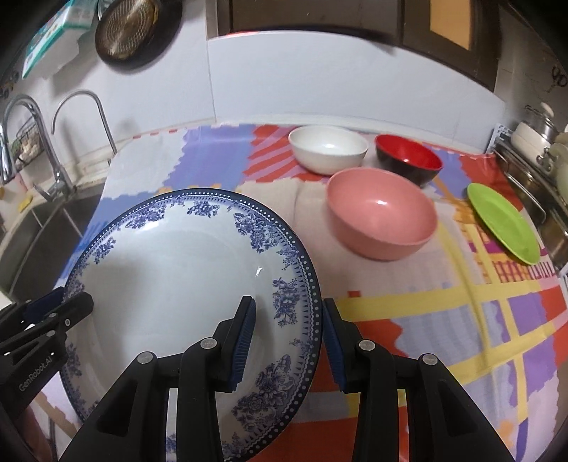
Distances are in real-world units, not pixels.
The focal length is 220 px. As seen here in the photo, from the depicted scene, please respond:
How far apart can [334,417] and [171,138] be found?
537mm

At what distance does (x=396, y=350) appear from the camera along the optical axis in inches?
6.24

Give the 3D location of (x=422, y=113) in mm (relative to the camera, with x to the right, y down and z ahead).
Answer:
(311, -300, 367)

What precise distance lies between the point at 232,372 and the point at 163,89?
0.519 meters

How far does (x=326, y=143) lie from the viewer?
36.2 cm

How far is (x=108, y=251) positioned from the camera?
0.496ft

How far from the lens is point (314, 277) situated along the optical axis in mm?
129

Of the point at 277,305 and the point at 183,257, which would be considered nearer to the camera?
the point at 277,305

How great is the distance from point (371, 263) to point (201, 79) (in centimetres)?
45.2

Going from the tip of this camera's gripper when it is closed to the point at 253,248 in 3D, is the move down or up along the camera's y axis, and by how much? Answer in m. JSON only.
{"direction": "up", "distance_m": 0.033}

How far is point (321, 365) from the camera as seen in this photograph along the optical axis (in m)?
0.153

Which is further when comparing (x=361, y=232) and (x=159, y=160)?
(x=159, y=160)

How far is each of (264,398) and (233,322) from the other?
4.4 cm

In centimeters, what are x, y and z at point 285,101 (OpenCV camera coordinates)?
(-0.5, -29.0, 37.6)

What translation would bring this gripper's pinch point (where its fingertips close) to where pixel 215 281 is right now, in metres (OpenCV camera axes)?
(-0.053, -0.010, 0.020)

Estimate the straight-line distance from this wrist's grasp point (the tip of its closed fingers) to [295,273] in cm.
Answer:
2.0

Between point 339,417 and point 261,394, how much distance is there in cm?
8.0

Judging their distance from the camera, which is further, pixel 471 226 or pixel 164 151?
pixel 164 151

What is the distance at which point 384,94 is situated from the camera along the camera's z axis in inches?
13.72

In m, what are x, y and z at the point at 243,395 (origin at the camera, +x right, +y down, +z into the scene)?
(-0.023, 0.079, 0.094)

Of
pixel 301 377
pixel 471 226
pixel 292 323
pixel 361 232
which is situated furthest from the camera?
pixel 471 226

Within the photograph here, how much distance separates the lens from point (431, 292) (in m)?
0.195

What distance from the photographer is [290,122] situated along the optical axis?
1.320 feet

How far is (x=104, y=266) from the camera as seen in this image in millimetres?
144

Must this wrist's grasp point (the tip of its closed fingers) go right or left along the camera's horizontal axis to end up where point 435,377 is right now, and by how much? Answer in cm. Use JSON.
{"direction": "right", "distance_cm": 5.2}

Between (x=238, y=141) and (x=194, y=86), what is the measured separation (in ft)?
0.531

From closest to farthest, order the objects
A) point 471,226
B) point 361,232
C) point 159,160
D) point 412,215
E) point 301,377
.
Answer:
point 301,377
point 361,232
point 412,215
point 471,226
point 159,160
